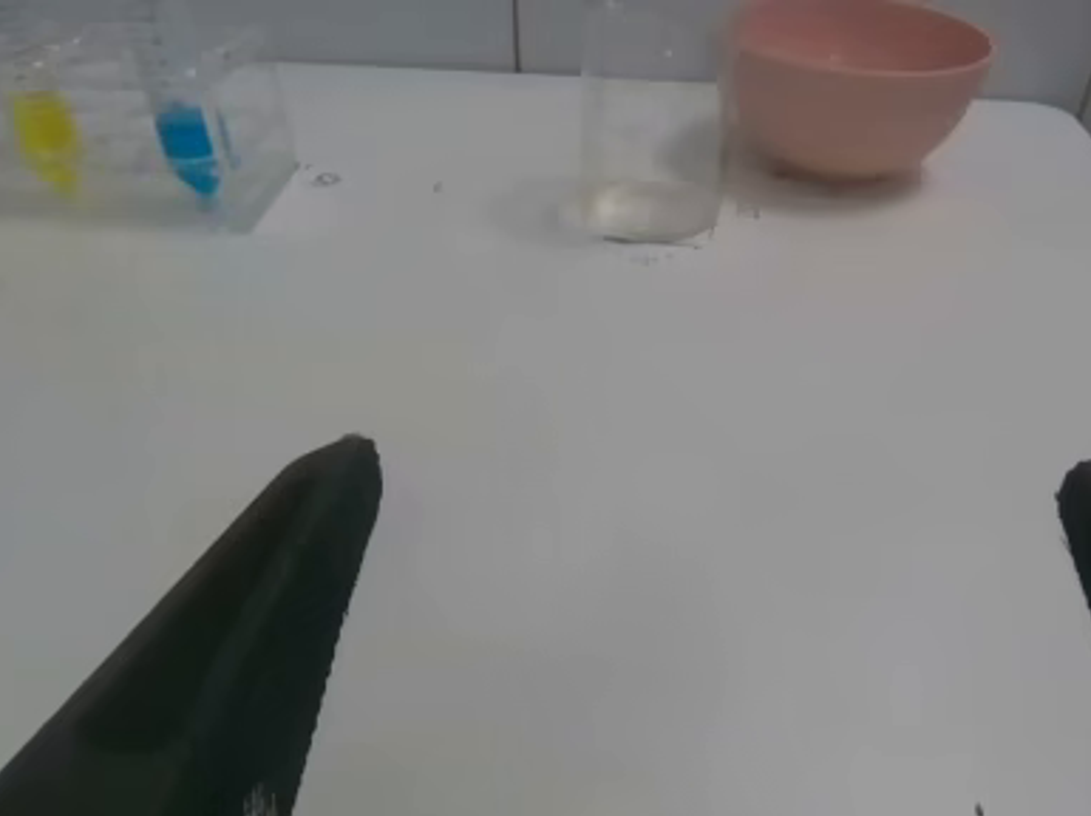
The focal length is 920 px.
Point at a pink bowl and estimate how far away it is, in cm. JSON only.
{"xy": [865, 46], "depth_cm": 55.9}
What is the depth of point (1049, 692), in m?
0.272
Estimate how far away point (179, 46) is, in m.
0.438
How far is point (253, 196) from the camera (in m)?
0.472
